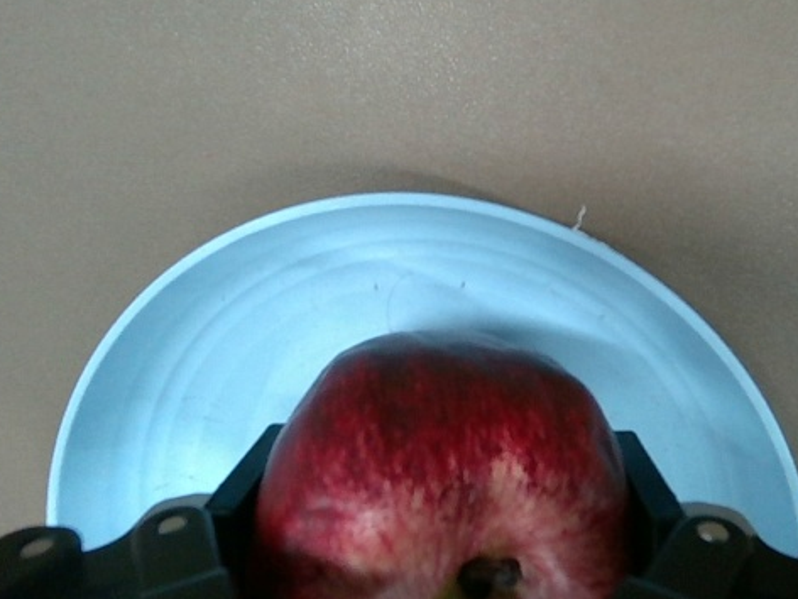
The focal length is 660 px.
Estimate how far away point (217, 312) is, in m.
0.175
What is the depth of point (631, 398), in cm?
17.6
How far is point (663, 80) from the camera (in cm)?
17.0
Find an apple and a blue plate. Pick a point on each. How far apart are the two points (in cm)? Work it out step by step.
Apple: pixel (445, 483), depth: about 10.0 cm
Blue plate: pixel (212, 356), depth: about 17.9 cm
Difference across the image: about 7.0 cm
Depth difference = 17.9 - 10.0 = 7.9 cm
Distance = sqrt(difference across the image^2 + depth difference^2) = sqrt(7.0^2 + 7.9^2) = 10.6 cm
